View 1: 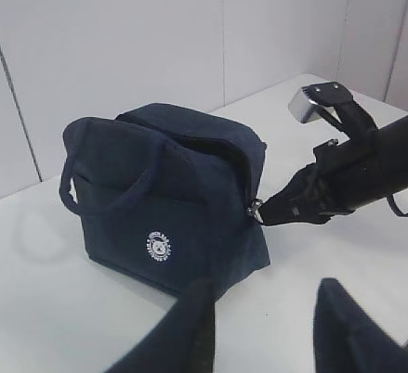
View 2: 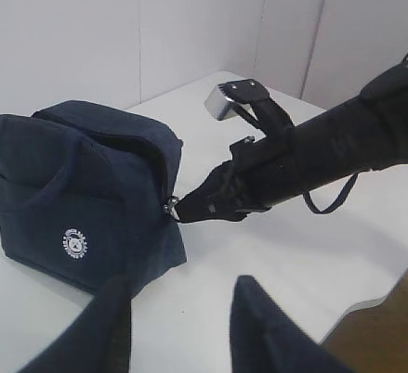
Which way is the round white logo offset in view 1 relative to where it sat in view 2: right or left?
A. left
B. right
B.
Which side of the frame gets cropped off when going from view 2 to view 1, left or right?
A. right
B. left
A.
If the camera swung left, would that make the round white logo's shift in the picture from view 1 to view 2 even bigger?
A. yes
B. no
B.
